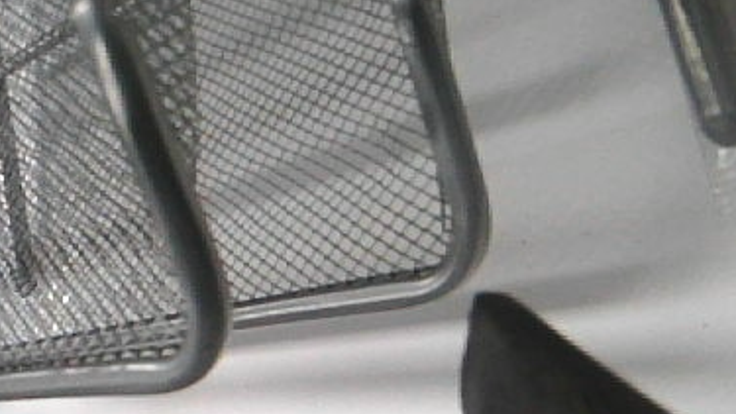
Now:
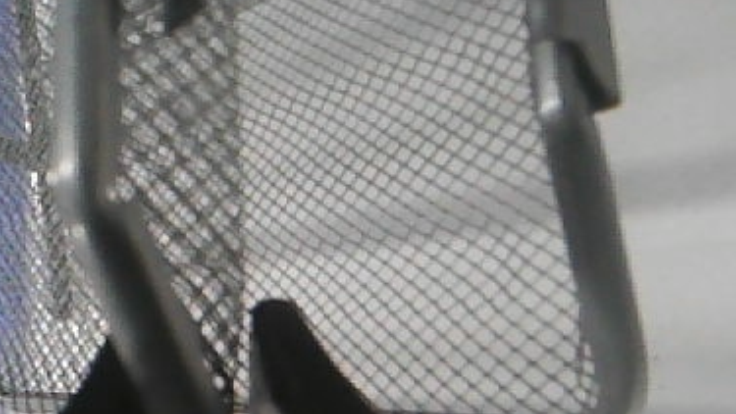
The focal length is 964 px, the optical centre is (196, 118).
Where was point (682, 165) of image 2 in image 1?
[535, 85]
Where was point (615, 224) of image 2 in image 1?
[455, 86]
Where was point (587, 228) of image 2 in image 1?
[434, 89]
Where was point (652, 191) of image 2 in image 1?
[516, 109]
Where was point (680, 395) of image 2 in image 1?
[542, 269]
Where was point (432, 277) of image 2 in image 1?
[347, 208]
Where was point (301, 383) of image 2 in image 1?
on the gripper
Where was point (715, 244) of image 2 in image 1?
[562, 144]
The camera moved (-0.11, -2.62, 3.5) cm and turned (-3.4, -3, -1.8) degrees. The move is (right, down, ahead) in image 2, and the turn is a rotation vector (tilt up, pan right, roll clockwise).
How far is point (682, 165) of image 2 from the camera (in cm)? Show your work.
Same point in image 1: (535, 85)
Lens distortion: small
With the camera's turn undone = (535, 85) rotated by (3.4, 3, 1.8) degrees = (596, 38)
Disparity in y = 38 - 165 = -127 px
Pixels from centre = 38 - 118 = -80 px
Depth = (focal length * move down - pixels from centre * move ahead) / disparity = (964 * (-2.62) - (-80) * 3.5) / (-127) = (-2525.68 - (-280)) / (-127) = -2245.68 / (-127) = 17.7 cm
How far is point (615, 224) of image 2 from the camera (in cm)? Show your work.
Same point in image 1: (455, 86)
Lens distortion: small
With the camera's turn undone = (455, 86) rotated by (3.4, 3, 1.8) degrees = (513, 37)
Disparity in y = 37 - 224 = -187 px
Pixels from centre = 37 - 118 = -81 px
Depth = (focal length * move down - pixels from centre * move ahead) / disparity = (964 * (-2.62) - (-81) * 3.5) / (-187) = (-2525.68 - (-283.5)) / (-187) = -2242.18 / (-187) = 12.0 cm
